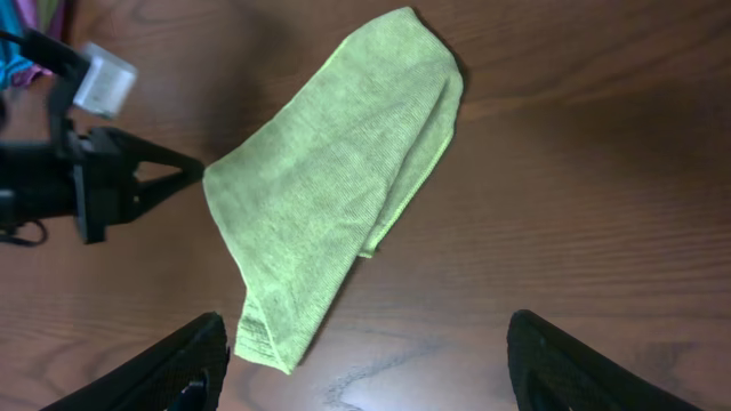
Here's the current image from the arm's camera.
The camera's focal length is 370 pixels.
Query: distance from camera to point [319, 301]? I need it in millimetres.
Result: Roughly 320 millimetres.
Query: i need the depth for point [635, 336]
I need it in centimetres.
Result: Roughly 24.9 centimetres.
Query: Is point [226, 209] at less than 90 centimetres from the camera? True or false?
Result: True.
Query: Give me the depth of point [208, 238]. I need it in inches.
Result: Roughly 15.4 inches.
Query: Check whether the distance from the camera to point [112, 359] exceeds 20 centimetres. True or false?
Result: True.
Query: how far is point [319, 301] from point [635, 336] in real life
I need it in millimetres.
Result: Roughly 234 millimetres.
